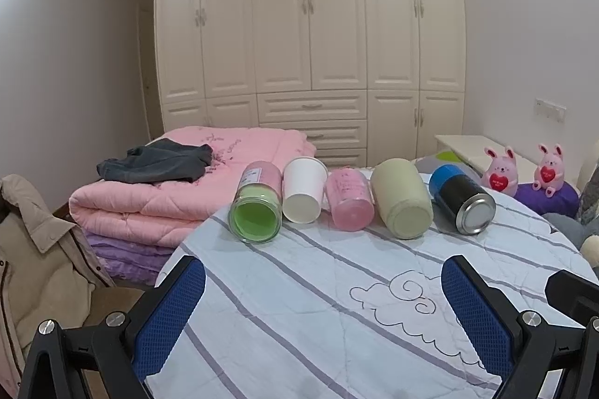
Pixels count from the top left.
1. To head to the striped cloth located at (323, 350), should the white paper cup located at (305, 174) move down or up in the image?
down
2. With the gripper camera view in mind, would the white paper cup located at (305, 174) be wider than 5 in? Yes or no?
no
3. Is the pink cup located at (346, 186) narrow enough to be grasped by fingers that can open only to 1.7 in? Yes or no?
no
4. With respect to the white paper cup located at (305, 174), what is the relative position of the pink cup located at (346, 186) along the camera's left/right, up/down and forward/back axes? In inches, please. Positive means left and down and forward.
[-2.2, 0.7, -1.4]
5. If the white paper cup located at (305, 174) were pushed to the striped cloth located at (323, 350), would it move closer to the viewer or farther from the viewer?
closer
